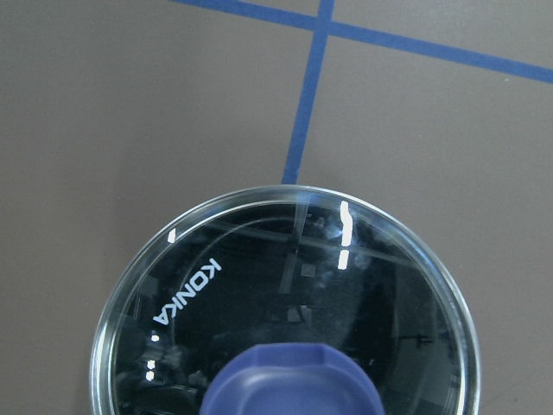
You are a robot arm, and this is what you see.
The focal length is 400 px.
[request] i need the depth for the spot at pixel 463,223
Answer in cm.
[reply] 27.6 cm
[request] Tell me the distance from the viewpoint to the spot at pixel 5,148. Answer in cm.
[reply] 27.4 cm
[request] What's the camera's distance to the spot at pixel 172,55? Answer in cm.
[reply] 27.7 cm
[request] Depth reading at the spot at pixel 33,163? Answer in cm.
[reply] 27.4 cm
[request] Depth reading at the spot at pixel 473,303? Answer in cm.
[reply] 27.5 cm
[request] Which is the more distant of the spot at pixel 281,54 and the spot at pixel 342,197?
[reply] the spot at pixel 281,54
